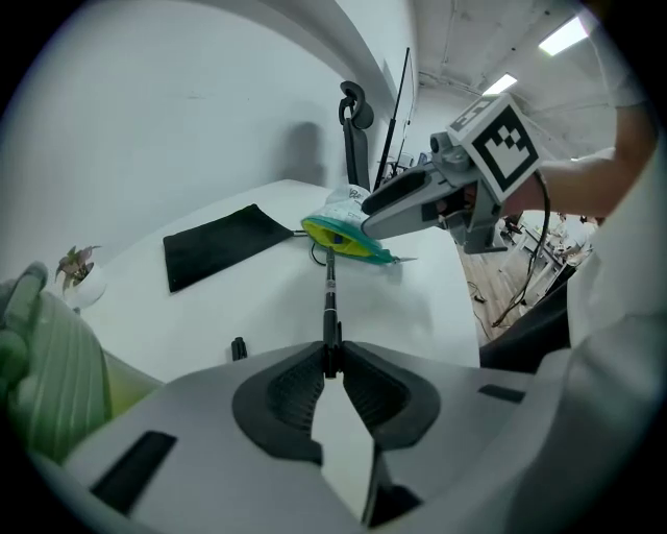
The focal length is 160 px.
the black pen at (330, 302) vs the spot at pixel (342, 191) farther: The spot at pixel (342, 191)
